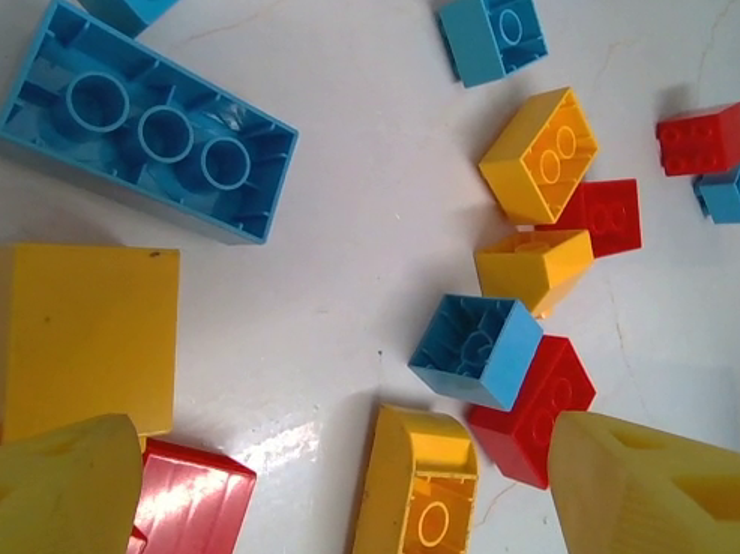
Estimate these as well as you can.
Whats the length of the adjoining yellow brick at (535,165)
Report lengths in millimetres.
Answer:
52 millimeters.
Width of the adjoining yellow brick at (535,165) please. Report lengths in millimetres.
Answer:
37 millimeters.
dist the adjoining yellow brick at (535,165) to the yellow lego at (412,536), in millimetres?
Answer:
136 millimeters.
